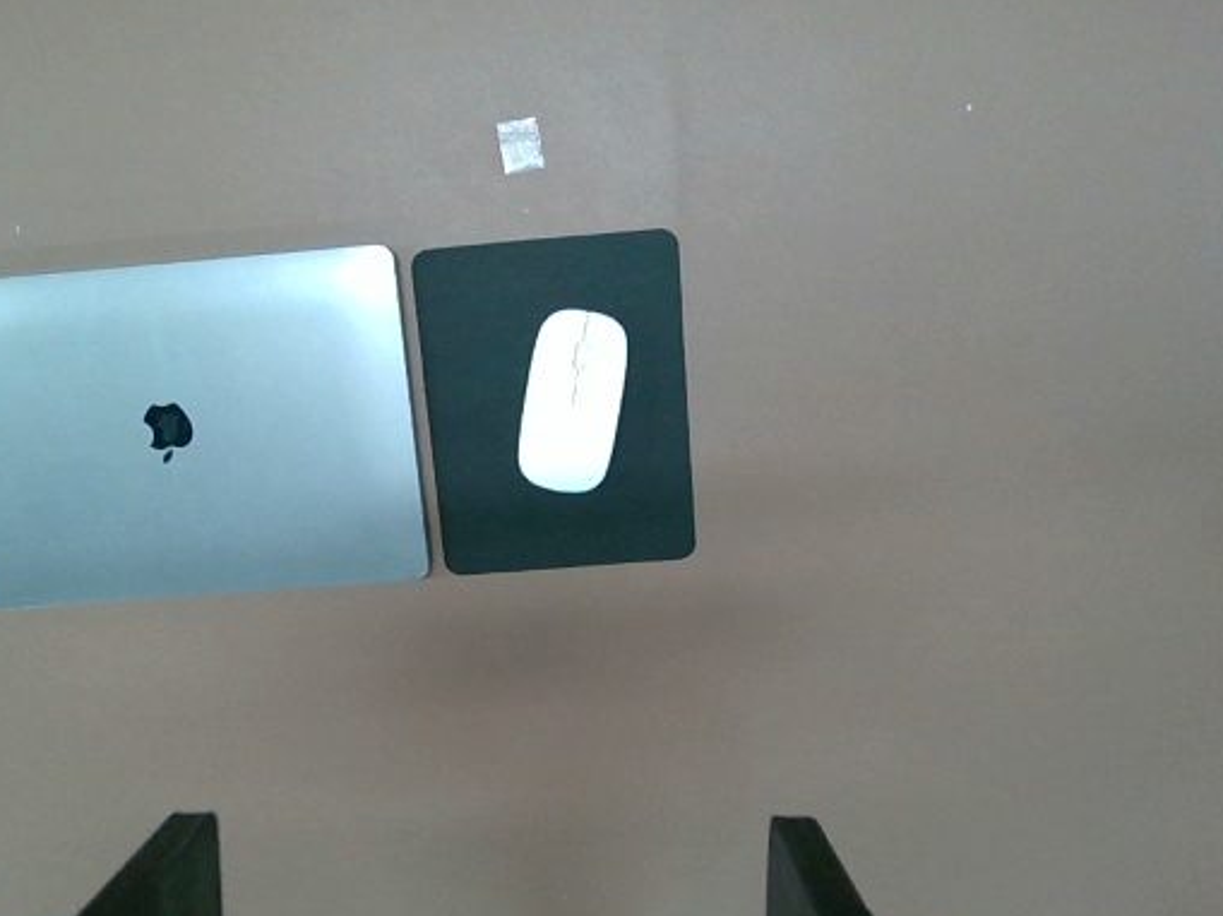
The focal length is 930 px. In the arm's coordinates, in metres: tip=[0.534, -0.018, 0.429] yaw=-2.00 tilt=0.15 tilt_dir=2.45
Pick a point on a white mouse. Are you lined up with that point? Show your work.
White mouse: pixel (573, 405)
Where the gripper would land: (565, 426)
Offset right in the picture ≈ 0.005 m
Offset up in the picture ≈ 0.013 m
Picture right, in the arm's axes = (cos(yaw), sin(yaw)) = (cos(-2.00), sin(-2.00)) = (-0.416, -0.909)
Picture up, in the arm's axes = (-sin(yaw), cos(yaw)) = (0.909, -0.416)
Move = offset right * picture right + offset up * picture up = 0.005 * (-0.416, -0.909) + 0.013 * (0.909, -0.416) = (0.010, -0.010) m
Goal = tip + move = (0.534, -0.018) + (0.010, -0.010) = (0.544, -0.028) m
Length of the move = sqrt(0.010^2 + (-0.010)^2) = 0.014 m
Lined up (within 0.02 m)? 0.014 < 0.02, so yes
